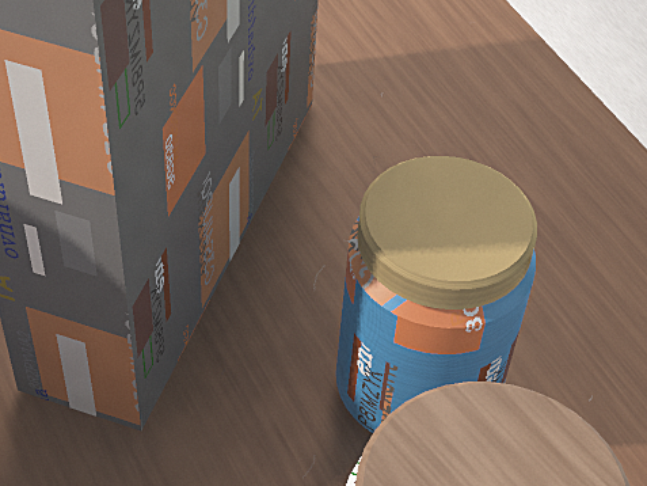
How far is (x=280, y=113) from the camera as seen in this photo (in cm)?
57.2

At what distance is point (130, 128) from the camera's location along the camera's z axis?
0.39m

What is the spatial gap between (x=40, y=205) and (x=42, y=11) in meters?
0.09

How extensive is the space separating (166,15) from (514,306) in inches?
6.18

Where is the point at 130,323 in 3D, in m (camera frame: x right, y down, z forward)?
(-0.069, 0.029, 0.450)

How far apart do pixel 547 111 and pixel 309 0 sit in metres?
0.14

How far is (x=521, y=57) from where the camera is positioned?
0.66m

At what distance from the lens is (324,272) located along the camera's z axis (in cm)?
56.0

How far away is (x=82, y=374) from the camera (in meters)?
0.48

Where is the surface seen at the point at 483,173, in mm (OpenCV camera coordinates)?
(58, -25, 459)

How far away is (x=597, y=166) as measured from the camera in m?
0.61

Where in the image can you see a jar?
(433, 283)

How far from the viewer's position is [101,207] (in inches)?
15.91

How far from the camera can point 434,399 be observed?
0.36 m

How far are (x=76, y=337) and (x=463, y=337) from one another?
0.14 metres

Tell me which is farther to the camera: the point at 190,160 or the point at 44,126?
the point at 190,160
